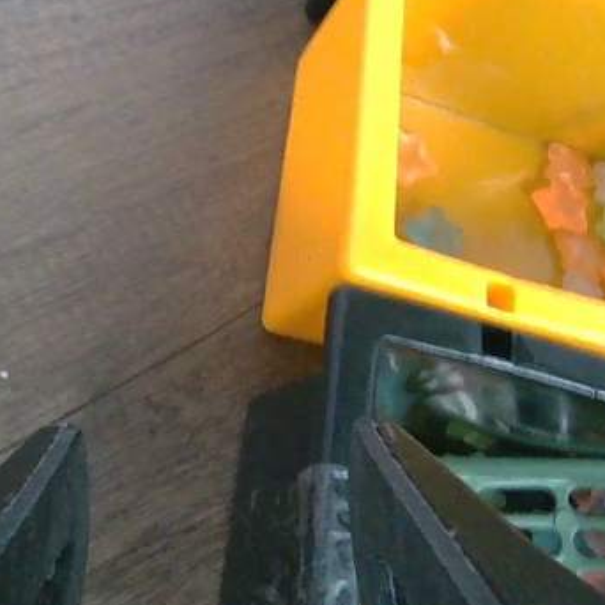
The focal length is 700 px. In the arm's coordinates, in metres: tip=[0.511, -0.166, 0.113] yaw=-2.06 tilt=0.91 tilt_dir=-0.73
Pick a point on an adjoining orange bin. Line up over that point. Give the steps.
Adjoining orange bin: at (485, 38)
Spot straight below the gripper: (113, 498)
Offset right in the image ≈ 0.107 m
Offset up in the image ≈ 0.136 m
Image right, in the arm's axes = (cos(yaw), sin(yaw)) = (cos(-2.06), sin(-2.06)) = (-0.470, -0.883)
Image up, in the arm's axes = (-sin(yaw), cos(yaw)) = (0.883, -0.470)
Move = offset right * image right + offset up * image up = 0.107 * (-0.470, -0.883) + 0.136 * (0.883, -0.470) = (0.070, -0.158) m
New position = tip + move = (0.511, -0.166) + (0.070, -0.158) = (0.581, -0.324) m
Distance to move = sqrt(0.070^2 + (-0.158)^2) = 0.173 m
Lined up already (within 0.02 m)? 0.173 >= 0.02, so no
